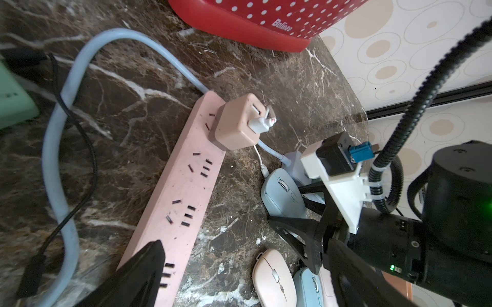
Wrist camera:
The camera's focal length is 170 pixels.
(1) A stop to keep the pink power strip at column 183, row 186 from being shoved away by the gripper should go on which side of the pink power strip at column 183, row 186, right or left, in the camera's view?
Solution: left
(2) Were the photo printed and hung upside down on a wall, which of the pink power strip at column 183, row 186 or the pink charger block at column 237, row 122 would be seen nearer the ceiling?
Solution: the pink power strip
